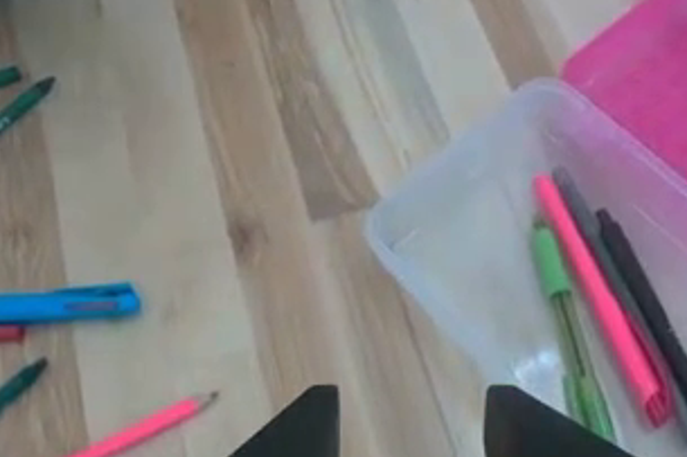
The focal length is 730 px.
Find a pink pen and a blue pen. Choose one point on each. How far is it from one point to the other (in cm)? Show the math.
Pink pen: pixel (645, 386), depth: about 33.0 cm
Blue pen: pixel (100, 302), depth: about 36.4 cm
Difference in the image plane: about 26.0 cm
Depth difference = 36.4 - 33.0 = 3.4 cm
Distance = sqrt(difference in the image plane^2 + depth difference^2) = sqrt(26.0^2 + 3.4^2) = 26.2 cm
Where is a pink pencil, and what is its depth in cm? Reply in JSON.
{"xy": [170, 417], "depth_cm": 34.5}
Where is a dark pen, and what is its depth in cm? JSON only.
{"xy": [616, 239], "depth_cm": 36.3}
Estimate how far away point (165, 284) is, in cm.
37.7
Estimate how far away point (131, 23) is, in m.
0.449
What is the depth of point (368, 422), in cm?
34.5
